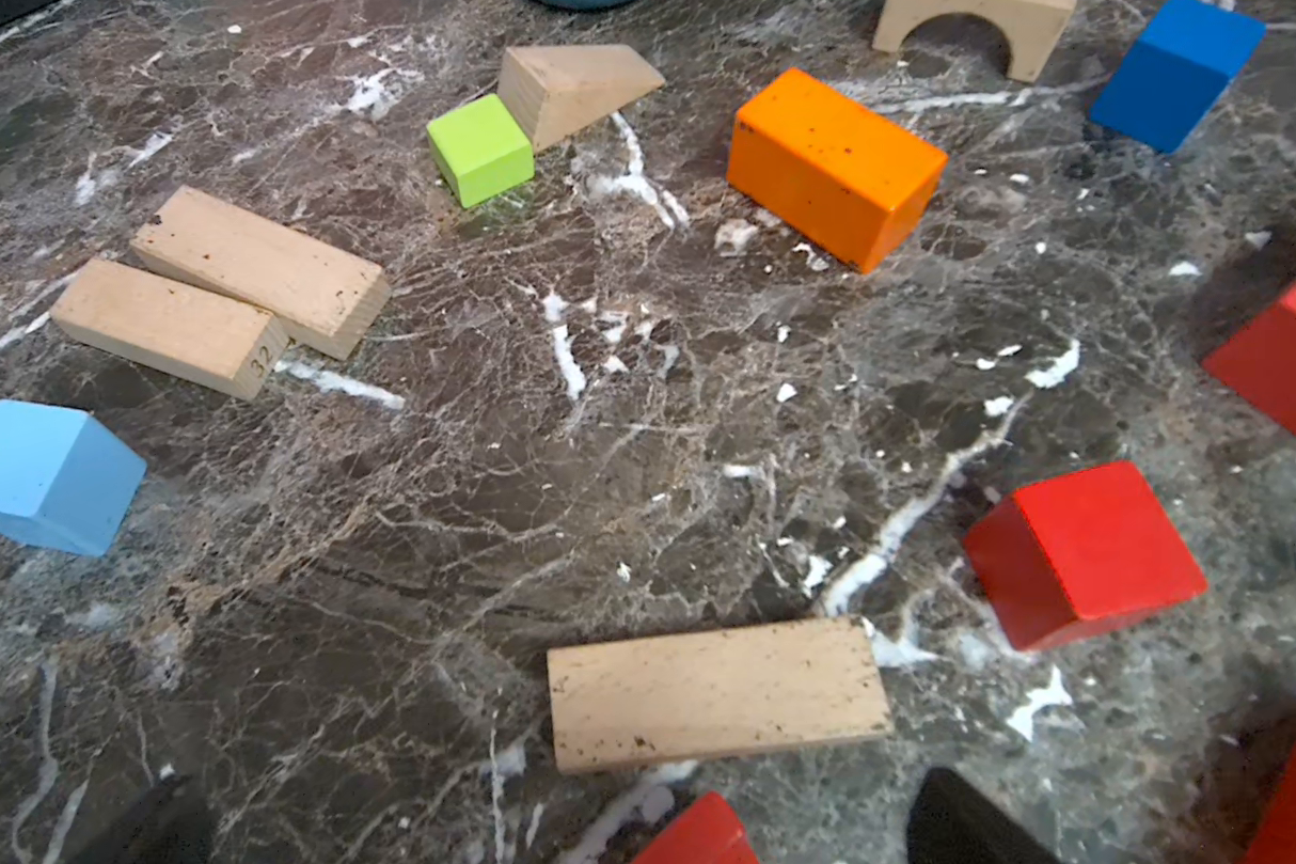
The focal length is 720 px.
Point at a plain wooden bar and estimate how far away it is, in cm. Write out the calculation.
Position in the image: (768, 689)
Opposite edges: (552, 712), (878, 676)
Apparent size = sqrt((878 - 552)^2 + (712 - 676)^2) = 328 px
Physical size: about 7.5 cm
Distance from the camera = focal length * physical size / apparent size = 720 * 7.5 / 328 = 16.5 cm
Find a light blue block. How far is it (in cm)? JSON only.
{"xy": [49, 475], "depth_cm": 18.7}
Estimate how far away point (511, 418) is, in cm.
21.8
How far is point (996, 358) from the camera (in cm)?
21.5
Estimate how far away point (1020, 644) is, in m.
0.173
